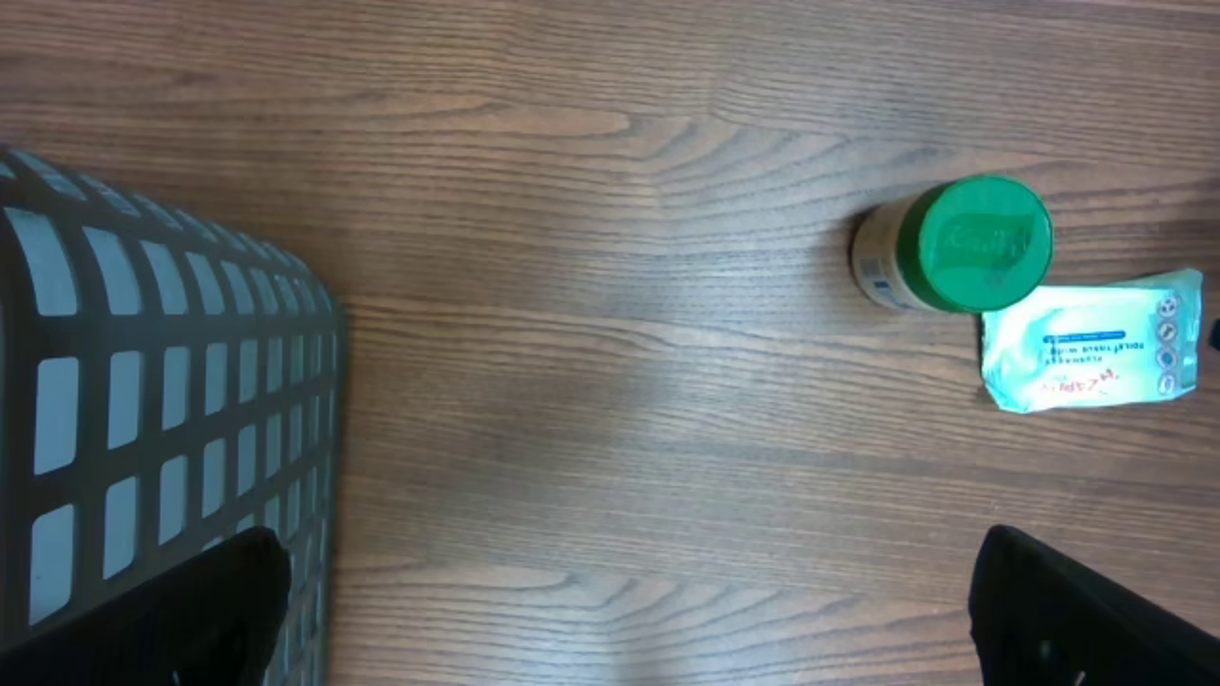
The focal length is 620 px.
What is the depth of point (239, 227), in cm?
37.5
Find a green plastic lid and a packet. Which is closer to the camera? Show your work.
Green plastic lid: at (976, 237), depth ≈ 29.3 cm
Packet: at (1091, 345), depth ≈ 37.2 cm
Comparison: 29.3 < 37.2
Closer: green plastic lid
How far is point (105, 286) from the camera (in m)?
0.162
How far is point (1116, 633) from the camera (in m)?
0.067
